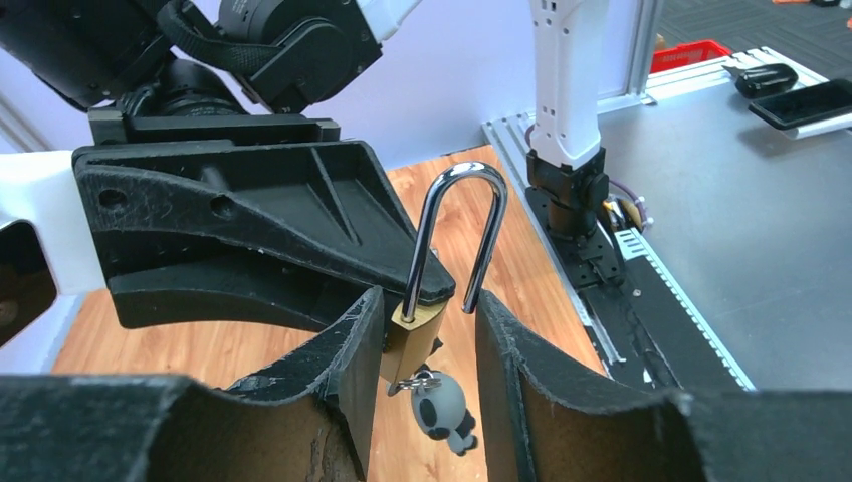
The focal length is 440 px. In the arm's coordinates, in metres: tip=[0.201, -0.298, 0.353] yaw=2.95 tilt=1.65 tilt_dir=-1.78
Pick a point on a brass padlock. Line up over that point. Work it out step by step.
Brass padlock: at (415, 320)
Where the gripper would land: (429, 295)
Error right in the image ~ -0.004 m
Error up in the image ~ -0.009 m
Image right, in the arm's axes = (cos(yaw), sin(yaw)) = (cos(2.95), sin(2.95)) = (-0.982, 0.190)
Image up, in the arm's axes = (-sin(yaw), cos(yaw)) = (-0.190, -0.982)
Move = error right * image right + error up * image up = -0.004 * (-0.982, 0.190) + (-0.009) * (-0.190, -0.982) = (0.006, 0.008) m
Goal = tip + move = (0.201, -0.298) + (0.006, 0.008) = (0.207, -0.290) m
Distance to move = sqrt(0.006**2 + 0.008**2) = 0.010 m
Lined up before moving (within 0.02 m)? 0.010 < 0.02, so yes
